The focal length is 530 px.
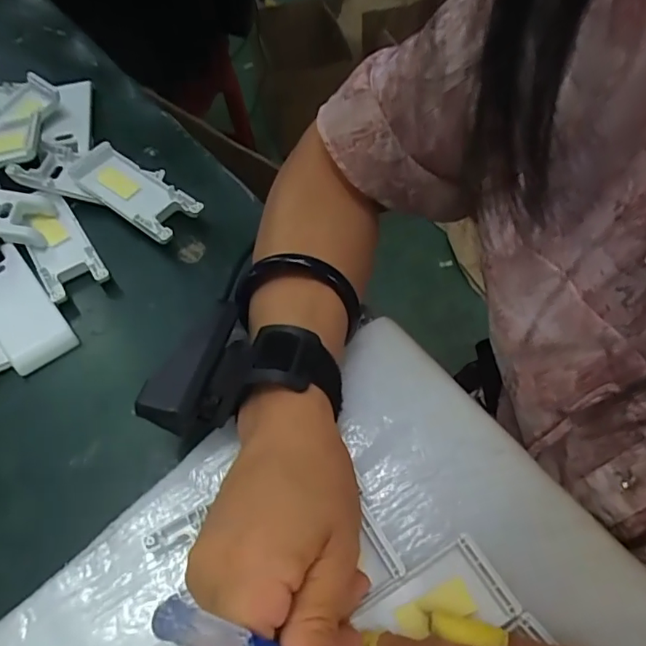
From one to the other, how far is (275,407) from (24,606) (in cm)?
14.7

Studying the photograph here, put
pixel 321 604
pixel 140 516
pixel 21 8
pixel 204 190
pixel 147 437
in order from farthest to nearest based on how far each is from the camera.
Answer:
pixel 21 8
pixel 204 190
pixel 147 437
pixel 140 516
pixel 321 604

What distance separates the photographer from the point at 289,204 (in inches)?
13.36

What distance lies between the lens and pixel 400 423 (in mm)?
296

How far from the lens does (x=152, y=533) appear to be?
256 millimetres

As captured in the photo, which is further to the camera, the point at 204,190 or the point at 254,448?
the point at 204,190

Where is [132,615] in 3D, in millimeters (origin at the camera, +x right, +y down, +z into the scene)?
(-88, 134, 243)

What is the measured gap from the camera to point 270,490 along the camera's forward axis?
0.205 m

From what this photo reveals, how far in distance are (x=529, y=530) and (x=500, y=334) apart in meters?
0.104

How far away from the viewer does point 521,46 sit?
25.9cm

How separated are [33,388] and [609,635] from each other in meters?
0.326

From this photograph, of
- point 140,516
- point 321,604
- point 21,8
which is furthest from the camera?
point 21,8

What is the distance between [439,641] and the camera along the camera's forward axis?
207 mm

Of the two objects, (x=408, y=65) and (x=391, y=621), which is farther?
(x=408, y=65)

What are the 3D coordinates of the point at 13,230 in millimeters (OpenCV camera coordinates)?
(-211, -63, 361)

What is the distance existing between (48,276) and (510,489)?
31.3cm

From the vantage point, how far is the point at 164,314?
1.112ft

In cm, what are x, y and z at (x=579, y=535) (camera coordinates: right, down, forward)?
(12.9, 10.7, 26.7)

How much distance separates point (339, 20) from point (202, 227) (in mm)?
1596

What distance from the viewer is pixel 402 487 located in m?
0.275

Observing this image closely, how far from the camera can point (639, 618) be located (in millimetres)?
234

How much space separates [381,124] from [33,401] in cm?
26.1
